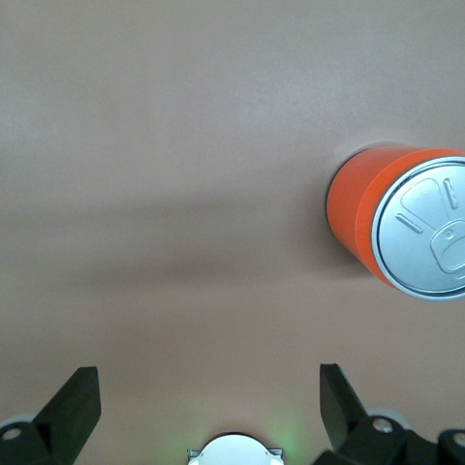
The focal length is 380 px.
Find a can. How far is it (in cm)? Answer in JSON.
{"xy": [429, 217], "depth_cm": 40.6}
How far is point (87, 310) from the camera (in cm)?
66.5
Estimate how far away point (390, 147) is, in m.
0.525
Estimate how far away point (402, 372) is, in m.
0.675
